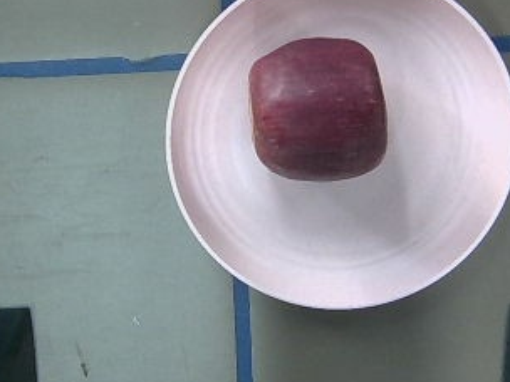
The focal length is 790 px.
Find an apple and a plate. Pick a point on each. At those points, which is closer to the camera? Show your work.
Apple: at (317, 108), depth ~ 38.0 cm
Plate: at (435, 223), depth ~ 46.2 cm
Compare the depths: 38.0 < 46.2
Closer to the camera: apple
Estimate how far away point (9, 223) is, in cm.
48.5
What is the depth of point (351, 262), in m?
0.468
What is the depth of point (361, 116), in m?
0.380
